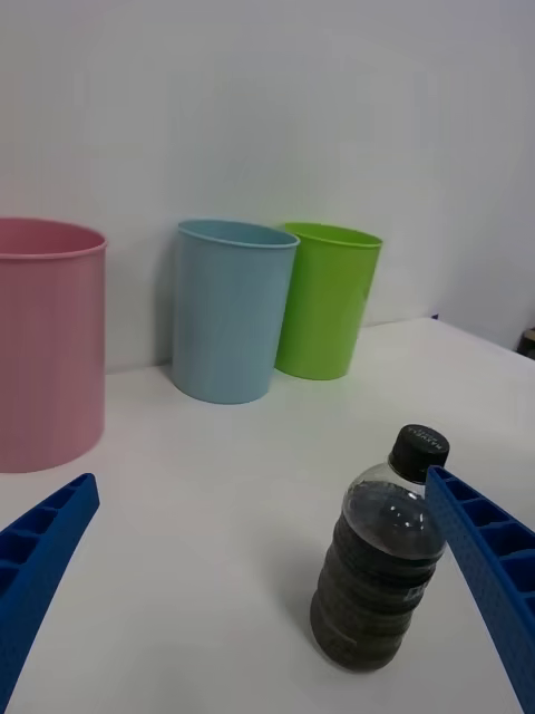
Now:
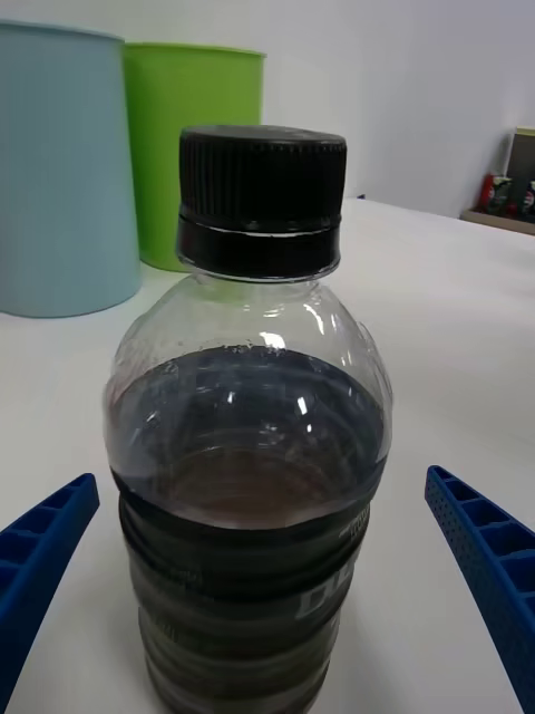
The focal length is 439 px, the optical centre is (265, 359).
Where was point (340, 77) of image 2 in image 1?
[430, 232]
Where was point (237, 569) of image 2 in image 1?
[390, 570]
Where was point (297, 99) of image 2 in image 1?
[394, 248]
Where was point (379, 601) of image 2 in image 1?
[429, 621]
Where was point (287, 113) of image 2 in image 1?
[385, 257]
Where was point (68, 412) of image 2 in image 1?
[244, 476]
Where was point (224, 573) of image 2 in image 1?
[384, 571]
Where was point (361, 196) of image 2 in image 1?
[435, 317]
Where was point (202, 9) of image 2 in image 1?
[339, 197]
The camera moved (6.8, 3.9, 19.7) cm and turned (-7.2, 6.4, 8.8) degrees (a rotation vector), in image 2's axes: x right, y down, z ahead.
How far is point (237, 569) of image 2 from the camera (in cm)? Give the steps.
Same point in image 1: (390, 570)
Lens distortion: small
With the camera's turn undone = (390, 570) rotated by (7.2, -6.4, -8.8) degrees = (358, 485)
Disparity in x = 358 - 237 = 121 px
Pixels from centre = 358 - 265 = 93 px
Depth = (focal length · move right - pixels from centre · move ahead) / disparity = (439 · 6.8 - 93 · 19.7) / 121 = (2985.2 - 1832.1) / 121 = 1153.1 / 121 = 9.5 cm
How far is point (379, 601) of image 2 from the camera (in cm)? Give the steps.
Same point in image 1: (429, 621)
Lens distortion: small
With the camera's turn undone = (429, 621) rotated by (7.2, -6.4, -8.8) degrees = (398, 522)
Disparity in y = 522 - 601 = -79 px
Pixels from centre = 522 - 359 = 163 px
Depth = (focal length · move down - pixels from centre · move ahead) / disparity = (439 · 3.9 - 163 · 19.7) / (-79) = (1712.1 - 3211.1) / (-79) = -1499 / (-79) = 19.0 cm
